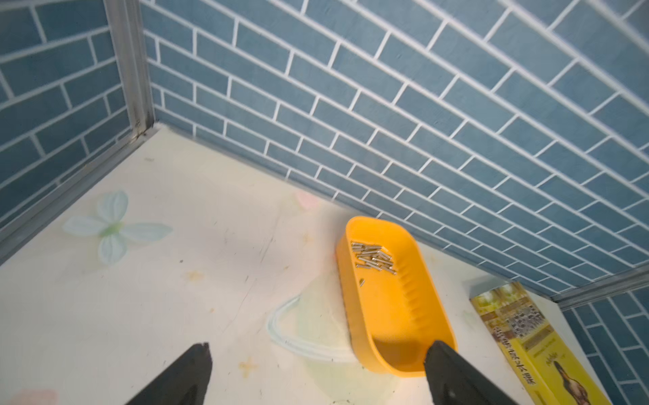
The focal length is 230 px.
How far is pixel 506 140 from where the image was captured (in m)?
0.408

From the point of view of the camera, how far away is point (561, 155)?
1.357 feet

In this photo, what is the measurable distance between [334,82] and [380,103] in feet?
0.287

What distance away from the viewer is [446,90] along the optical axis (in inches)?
14.46

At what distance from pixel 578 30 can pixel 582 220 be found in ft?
1.323

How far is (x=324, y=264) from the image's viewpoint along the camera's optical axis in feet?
1.385

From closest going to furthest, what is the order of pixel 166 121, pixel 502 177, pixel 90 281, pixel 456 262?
pixel 90 281 < pixel 502 177 < pixel 166 121 < pixel 456 262

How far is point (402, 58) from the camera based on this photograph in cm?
34.8

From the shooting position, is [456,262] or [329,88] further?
[456,262]

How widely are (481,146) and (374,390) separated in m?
0.433

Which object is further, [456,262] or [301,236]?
[456,262]

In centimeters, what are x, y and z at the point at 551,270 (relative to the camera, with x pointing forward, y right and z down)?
(62.9, 65.1, 13.9)

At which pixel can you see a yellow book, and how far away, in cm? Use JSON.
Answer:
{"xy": [527, 332], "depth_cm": 48.1}

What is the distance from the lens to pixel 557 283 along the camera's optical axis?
662 mm

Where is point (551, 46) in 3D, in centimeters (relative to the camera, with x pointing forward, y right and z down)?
(30.9, 31.7, -21.7)

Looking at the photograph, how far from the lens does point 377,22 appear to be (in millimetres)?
325

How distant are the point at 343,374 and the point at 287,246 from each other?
20.4 centimetres

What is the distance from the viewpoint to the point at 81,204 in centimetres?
31.9
